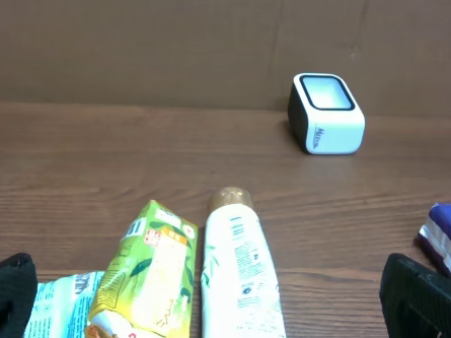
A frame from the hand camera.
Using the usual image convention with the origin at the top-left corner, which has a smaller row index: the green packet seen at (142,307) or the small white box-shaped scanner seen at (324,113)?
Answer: the small white box-shaped scanner
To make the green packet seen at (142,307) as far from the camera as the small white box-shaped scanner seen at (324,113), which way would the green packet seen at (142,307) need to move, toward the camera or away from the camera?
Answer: away from the camera
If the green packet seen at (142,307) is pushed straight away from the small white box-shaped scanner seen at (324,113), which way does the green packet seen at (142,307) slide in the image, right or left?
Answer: left
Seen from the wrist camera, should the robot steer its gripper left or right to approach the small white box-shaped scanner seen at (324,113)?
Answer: right
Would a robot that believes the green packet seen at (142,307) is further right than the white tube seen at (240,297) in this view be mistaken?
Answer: yes
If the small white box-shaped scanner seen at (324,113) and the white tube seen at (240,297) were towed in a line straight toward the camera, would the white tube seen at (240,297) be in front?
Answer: yes
